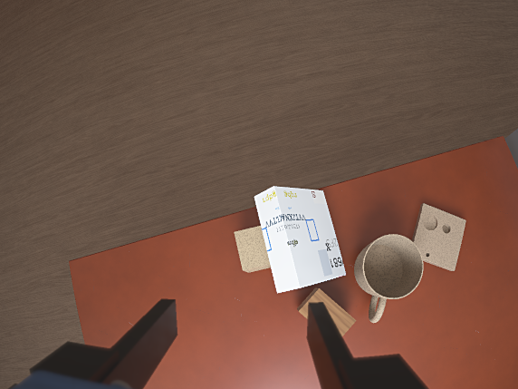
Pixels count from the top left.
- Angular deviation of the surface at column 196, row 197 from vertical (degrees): 90
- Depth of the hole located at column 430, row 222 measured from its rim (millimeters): 6
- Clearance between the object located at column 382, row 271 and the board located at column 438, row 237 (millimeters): 12
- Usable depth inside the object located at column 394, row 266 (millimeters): 70
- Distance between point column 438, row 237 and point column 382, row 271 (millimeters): 107
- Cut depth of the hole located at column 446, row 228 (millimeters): 9
